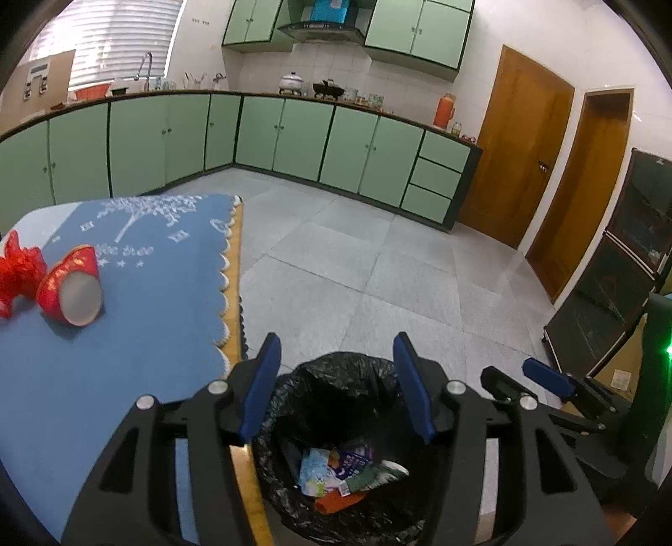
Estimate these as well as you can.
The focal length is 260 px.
Q: does point 451,304 sit further than 260 cm away from the lens
A: No
Q: Can you tell if point 278,389 is more than 90 cm away from the camera?
A: No
Q: How much distance separates the camera from the black-lined bin near 336,374? Measure in cm. Tell me briefly.
A: 40.8 cm or so.
Q: Depth-wise, point 428,357 or point 377,282: which comes first? Answer in a sentence.
A: That would be point 428,357.
Q: How far does the black-lined bin near 336,374 sit from point 278,389? Measure in cm. Answer in a sentence.
A: My estimate is 10.1 cm.
Q: Has point 437,86 got more than 300 cm of space between it and the camera?
A: No
